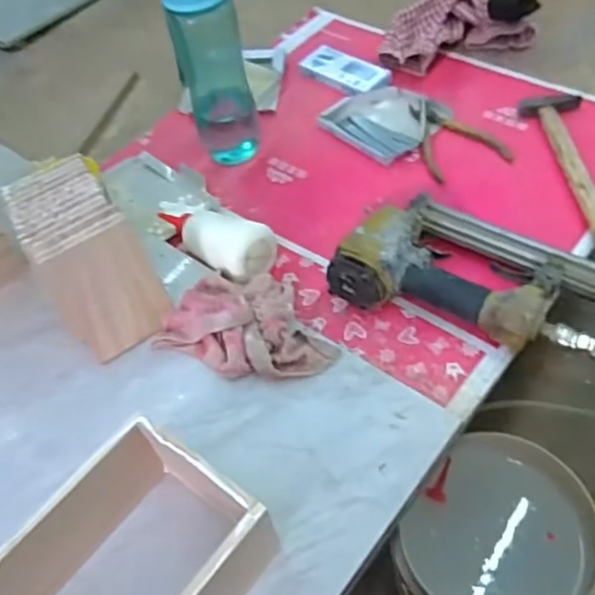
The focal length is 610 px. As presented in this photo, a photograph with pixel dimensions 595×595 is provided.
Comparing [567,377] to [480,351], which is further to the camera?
[567,377]

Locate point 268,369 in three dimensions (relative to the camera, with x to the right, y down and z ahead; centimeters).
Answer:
(-2.6, 6.5, 54.8)

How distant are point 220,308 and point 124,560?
0.759ft

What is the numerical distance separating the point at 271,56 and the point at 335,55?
91 mm

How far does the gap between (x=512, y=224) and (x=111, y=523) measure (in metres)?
0.508

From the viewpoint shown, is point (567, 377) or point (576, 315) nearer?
point (567, 377)

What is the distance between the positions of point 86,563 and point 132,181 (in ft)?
1.573

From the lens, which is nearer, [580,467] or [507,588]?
[507,588]

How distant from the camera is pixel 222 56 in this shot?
2.315ft

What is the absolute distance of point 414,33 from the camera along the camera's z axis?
85.6cm

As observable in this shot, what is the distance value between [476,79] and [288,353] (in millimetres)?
524

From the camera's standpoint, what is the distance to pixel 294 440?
1.711ft

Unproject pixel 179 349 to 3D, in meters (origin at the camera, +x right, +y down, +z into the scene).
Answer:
(-0.113, 0.050, 0.584)

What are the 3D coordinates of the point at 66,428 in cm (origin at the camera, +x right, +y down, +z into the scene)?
(-21.1, 12.0, 55.7)

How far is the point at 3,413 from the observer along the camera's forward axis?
571mm

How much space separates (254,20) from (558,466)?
41.05 inches

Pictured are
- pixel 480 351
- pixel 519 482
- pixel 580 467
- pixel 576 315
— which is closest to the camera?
pixel 480 351

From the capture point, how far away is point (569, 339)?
1.719 ft

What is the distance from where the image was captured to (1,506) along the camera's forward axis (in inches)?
20.27

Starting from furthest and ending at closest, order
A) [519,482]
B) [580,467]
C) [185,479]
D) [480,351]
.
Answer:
1. [580,467]
2. [519,482]
3. [480,351]
4. [185,479]

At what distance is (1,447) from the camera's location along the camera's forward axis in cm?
55.2

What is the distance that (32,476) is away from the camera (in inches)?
21.03

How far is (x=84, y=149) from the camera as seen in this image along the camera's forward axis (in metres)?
0.835
